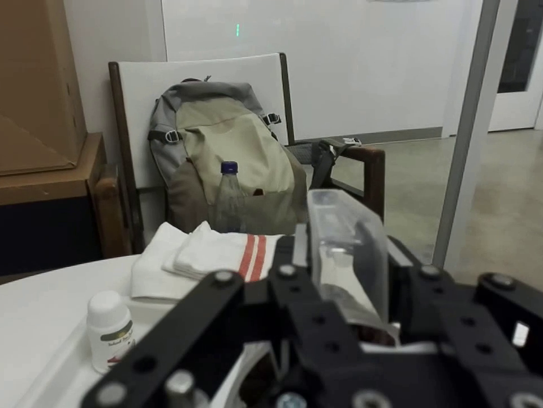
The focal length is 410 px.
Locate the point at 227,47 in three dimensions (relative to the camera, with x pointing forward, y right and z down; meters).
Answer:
(2.003, -0.213, -0.755)

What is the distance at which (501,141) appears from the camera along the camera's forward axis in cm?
391.0

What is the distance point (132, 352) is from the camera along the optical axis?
92mm

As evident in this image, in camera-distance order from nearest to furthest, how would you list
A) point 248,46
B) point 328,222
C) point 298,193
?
point 328,222 < point 298,193 < point 248,46

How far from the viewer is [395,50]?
2.764 metres

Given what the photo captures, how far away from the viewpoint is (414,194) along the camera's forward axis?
2594 mm

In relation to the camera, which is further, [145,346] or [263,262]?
[263,262]

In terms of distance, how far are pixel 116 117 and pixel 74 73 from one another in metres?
0.140

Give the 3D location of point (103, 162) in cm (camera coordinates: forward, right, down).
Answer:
(99.6, -41.0, -10.1)

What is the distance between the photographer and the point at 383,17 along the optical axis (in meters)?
2.640

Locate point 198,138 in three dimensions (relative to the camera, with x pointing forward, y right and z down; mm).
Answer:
(924, -163, -146)

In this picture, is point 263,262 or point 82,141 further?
point 82,141

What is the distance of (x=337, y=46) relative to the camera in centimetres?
259.1

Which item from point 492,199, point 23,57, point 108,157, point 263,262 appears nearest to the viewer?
point 263,262

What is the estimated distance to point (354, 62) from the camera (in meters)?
2.679

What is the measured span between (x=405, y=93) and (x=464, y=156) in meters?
1.446

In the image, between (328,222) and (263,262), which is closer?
(328,222)

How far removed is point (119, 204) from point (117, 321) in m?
0.478

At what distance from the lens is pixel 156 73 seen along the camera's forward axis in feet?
3.243

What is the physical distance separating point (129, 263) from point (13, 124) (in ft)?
1.350

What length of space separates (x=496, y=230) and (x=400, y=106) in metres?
1.074

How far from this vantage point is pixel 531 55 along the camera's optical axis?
3.659 metres

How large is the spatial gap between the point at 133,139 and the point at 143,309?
64.7 cm
